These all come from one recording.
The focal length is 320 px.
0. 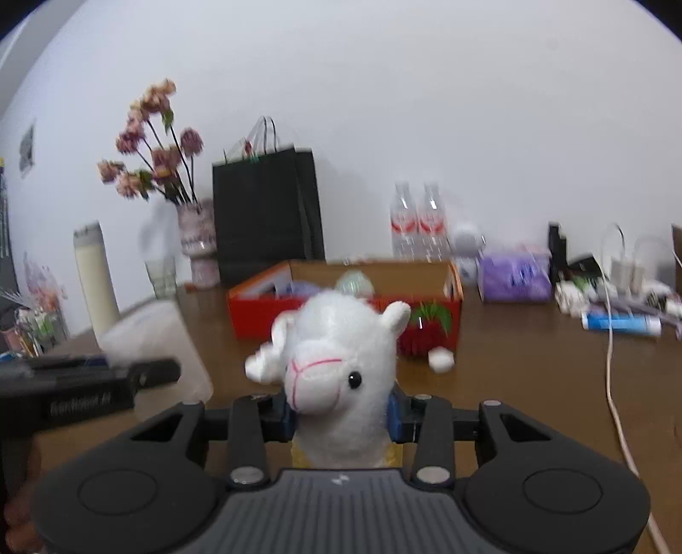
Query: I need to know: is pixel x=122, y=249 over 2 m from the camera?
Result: No
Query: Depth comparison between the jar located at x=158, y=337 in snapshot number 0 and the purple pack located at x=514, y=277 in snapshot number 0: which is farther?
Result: The purple pack lies farther out.
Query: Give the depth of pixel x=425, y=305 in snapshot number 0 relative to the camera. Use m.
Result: I'd say 0.368 m.
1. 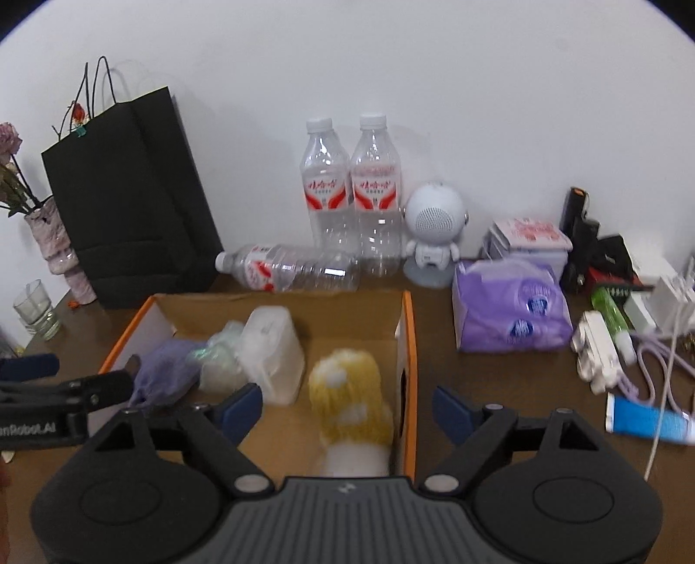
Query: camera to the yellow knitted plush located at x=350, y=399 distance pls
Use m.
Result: It's roughly 0.220 m from the lens.
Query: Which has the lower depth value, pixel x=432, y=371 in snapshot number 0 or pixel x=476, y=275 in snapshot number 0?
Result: Pixel x=432, y=371 in snapshot number 0, I think.
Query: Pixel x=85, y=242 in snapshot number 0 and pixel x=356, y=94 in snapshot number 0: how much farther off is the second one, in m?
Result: Roughly 0.235 m.
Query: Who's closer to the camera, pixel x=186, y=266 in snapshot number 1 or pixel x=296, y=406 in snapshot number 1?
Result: Pixel x=296, y=406 in snapshot number 1 is nearer the lens.
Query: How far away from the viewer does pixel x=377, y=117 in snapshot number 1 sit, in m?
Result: Looks like 0.327 m.
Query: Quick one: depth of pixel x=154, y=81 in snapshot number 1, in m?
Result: 0.321 m.
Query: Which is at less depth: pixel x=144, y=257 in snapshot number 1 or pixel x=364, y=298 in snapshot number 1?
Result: That's pixel x=364, y=298 in snapshot number 1.
